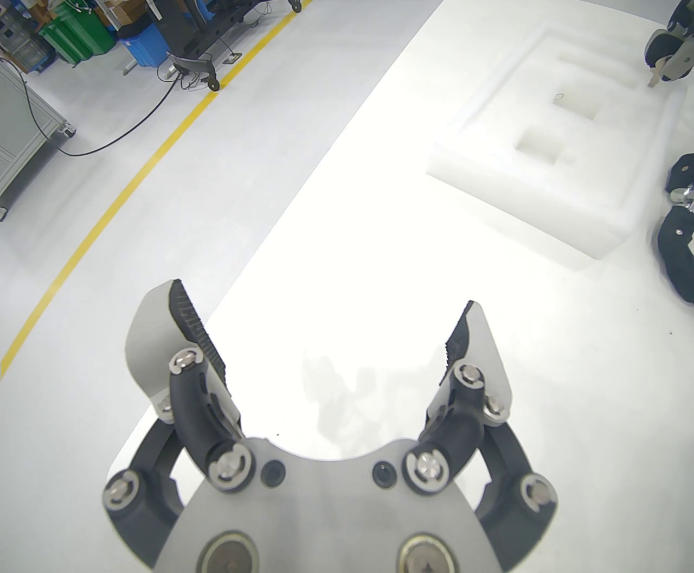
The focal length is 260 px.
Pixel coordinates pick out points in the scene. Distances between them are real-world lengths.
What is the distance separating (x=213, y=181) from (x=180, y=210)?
0.224 m

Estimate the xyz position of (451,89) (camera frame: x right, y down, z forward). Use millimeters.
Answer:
(167, -283, 348)

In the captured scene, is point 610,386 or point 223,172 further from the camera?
point 223,172

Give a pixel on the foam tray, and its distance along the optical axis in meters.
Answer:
[585,180], 0.231 meters

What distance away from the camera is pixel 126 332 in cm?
110.3

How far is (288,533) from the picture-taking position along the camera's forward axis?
50 mm

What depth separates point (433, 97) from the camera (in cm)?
34.8

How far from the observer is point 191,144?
1462 millimetres

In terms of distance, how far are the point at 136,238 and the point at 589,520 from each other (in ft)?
5.534

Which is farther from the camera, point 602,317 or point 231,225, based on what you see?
point 231,225

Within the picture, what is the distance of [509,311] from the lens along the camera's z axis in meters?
0.237

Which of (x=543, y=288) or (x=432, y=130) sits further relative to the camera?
(x=432, y=130)

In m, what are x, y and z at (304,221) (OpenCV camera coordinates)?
(-0.032, -0.084, 0.310)

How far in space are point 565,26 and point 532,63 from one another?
9.9cm

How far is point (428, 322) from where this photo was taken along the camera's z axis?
0.247 m

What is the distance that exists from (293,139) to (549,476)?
1.468 m

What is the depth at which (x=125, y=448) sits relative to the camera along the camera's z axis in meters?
0.257

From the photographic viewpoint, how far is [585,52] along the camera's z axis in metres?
0.299
